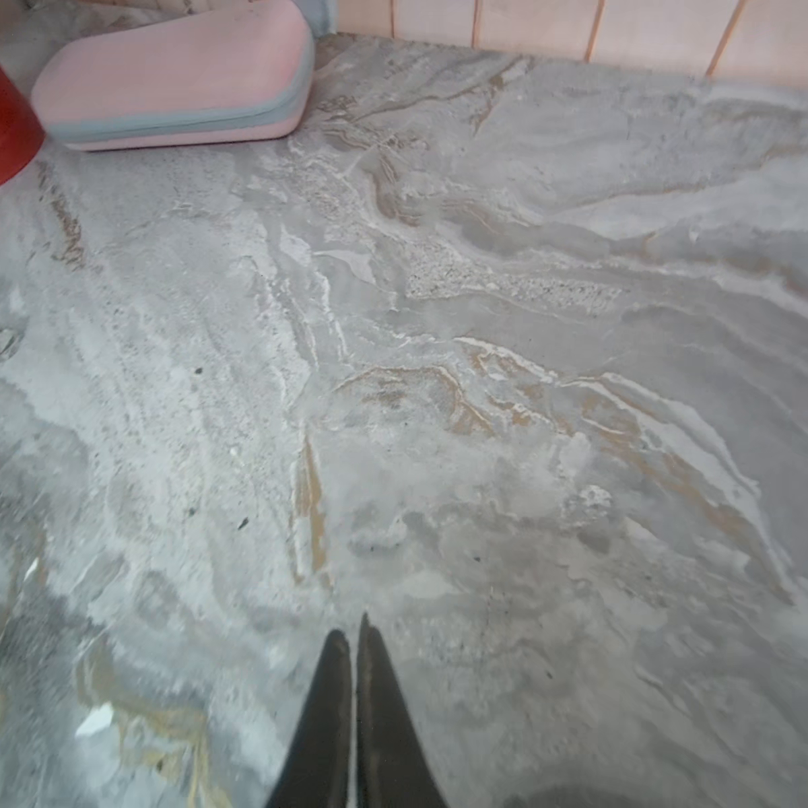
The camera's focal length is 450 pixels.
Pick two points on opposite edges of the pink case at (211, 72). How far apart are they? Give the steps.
True size ~ 17.9 cm
Opposite edges: (34, 85), (314, 65)
Size in the image = sqrt((314 - 34)**2 + (85 - 65)**2) = 281 px
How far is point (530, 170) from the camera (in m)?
0.229
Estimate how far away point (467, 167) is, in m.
0.237
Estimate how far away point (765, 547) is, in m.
0.138
